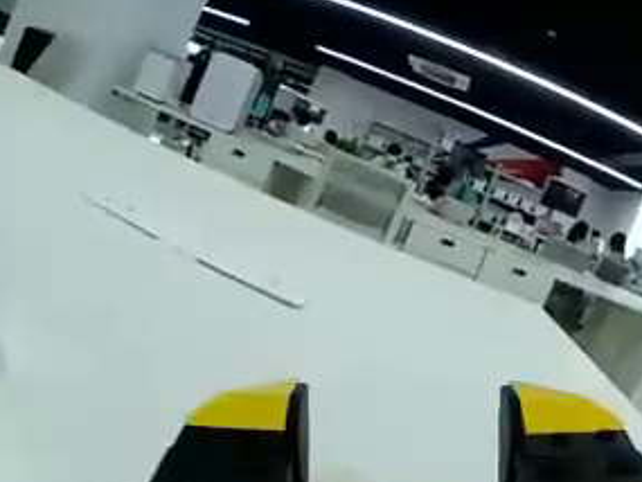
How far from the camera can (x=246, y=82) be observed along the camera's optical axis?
262.5 centimetres

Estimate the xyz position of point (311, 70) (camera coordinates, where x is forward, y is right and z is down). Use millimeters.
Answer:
(4627, -122, -1719)

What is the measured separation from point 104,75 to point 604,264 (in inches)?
177.05

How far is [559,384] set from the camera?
532 millimetres

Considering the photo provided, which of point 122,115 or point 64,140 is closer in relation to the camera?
point 64,140

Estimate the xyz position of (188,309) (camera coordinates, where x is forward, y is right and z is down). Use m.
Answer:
(0.379, -0.110, 0.058)

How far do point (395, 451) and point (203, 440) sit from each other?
23.7 centimetres

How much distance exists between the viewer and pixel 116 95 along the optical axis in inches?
118.10

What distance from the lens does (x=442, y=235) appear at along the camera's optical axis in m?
2.410

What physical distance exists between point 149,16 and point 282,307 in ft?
10.869

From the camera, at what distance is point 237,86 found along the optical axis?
2.632m

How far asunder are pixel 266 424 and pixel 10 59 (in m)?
3.862

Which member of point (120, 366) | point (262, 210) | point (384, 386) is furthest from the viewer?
point (262, 210)

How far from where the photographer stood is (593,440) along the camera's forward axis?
75 millimetres

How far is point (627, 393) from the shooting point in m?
2.348

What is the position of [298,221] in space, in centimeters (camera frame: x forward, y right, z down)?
(96.4, -4.6, -3.8)

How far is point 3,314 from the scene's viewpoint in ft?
0.798

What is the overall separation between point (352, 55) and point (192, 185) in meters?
4.115

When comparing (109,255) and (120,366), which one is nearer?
(120,366)

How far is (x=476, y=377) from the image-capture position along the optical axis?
475 millimetres

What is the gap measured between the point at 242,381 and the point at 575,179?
4.823 m

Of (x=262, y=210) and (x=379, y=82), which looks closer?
(x=262, y=210)

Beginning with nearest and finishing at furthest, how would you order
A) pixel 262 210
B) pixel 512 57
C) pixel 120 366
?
1. pixel 120 366
2. pixel 262 210
3. pixel 512 57
